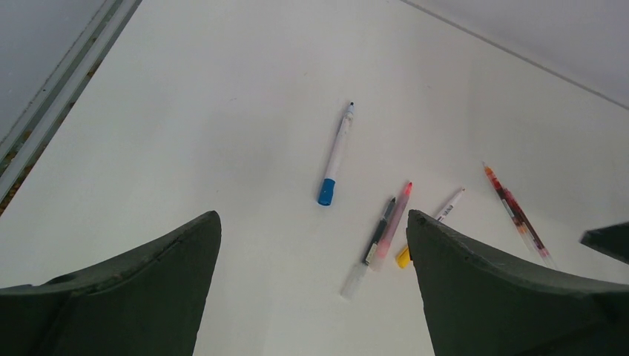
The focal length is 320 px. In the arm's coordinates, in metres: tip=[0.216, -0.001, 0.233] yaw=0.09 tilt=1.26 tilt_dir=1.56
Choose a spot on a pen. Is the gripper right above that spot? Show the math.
Pen: at (326, 193)
Where the gripper would land: (253, 266)
Gap right in the image ≈ 0.084 m
Gap up in the image ≈ 0.092 m
Image right, in the arm's axes = (cos(yaw), sin(yaw)) = (cos(0.09), sin(0.09)) = (0.996, 0.090)
Image up, in the arm's axes = (-sin(yaw), cos(yaw)) = (-0.090, 0.996)
Move = gap right × image right + gap up × image up = 0.084 × (0.996, 0.090) + 0.092 × (-0.090, 0.996) = (0.075, 0.099) m
Goal = tip + move = (0.216, -0.001) + (0.075, 0.099) = (0.291, 0.098) m
Distance to move = √(0.075² + 0.099²) = 0.124 m
Lined up (within 0.02 m)? 0.124 ≥ 0.02, so no
